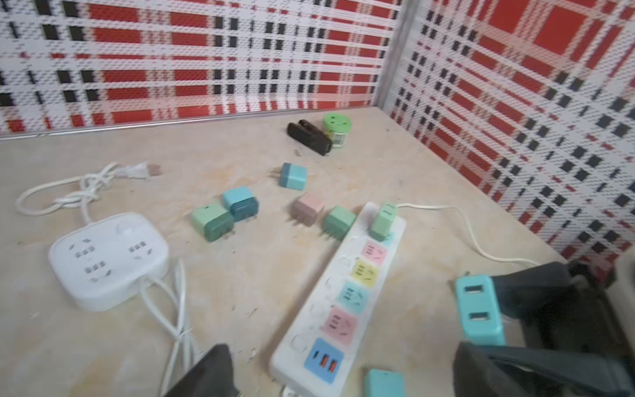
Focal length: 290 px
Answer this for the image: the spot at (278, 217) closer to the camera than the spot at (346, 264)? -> no
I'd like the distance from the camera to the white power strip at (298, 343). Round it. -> 33 cm
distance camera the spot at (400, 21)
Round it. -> 82 cm
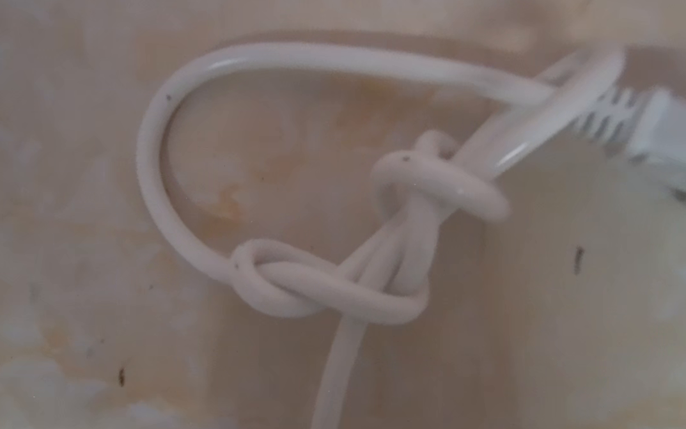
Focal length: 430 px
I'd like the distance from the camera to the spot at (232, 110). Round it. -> 13 cm
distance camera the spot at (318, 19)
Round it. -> 13 cm
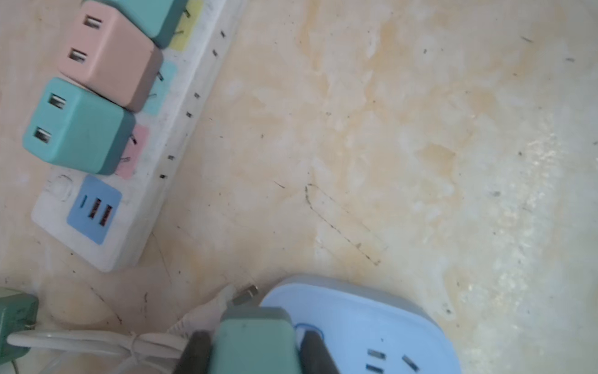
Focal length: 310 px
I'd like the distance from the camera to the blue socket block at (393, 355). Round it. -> 15 cm
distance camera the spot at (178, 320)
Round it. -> 20 cm
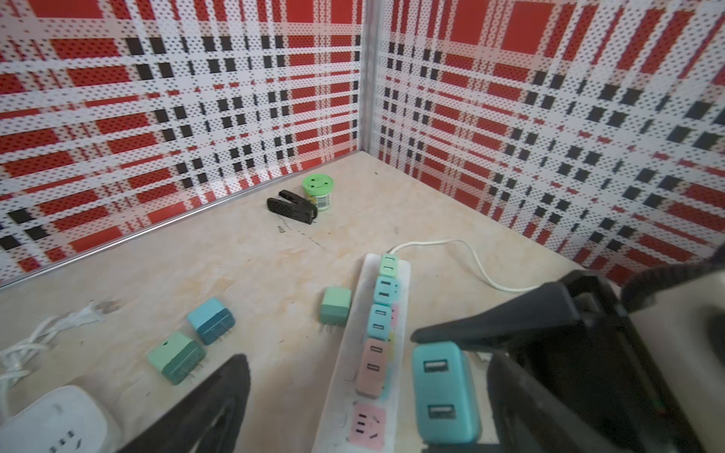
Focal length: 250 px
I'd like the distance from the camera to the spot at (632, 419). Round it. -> 10 cm
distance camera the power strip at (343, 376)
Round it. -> 29 cm
